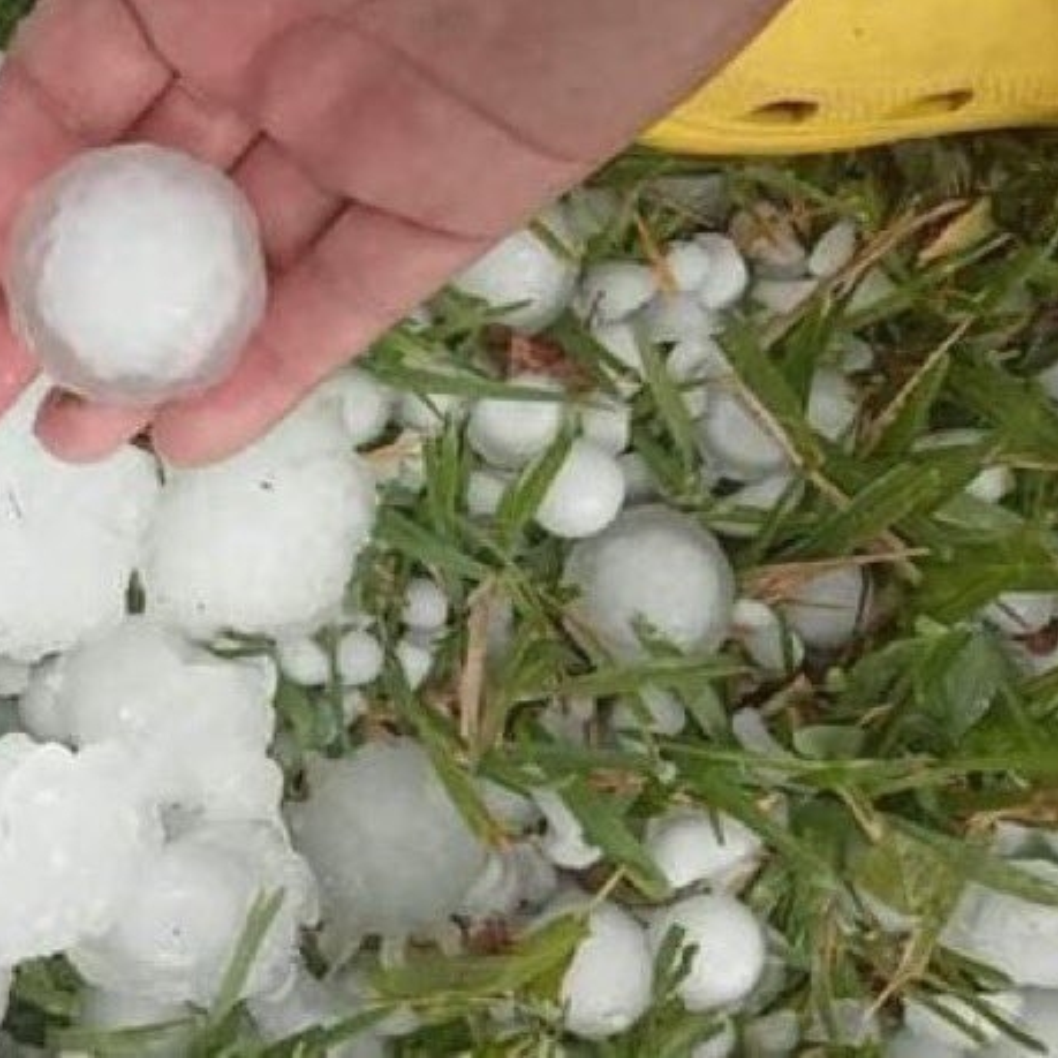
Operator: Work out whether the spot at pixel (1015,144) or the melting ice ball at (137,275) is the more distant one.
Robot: The spot at pixel (1015,144)
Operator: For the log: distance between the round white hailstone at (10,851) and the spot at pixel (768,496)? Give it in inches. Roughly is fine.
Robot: Around 6 inches
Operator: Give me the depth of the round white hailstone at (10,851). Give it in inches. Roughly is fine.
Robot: Around 29 inches
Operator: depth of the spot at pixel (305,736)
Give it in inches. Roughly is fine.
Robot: Around 31 inches
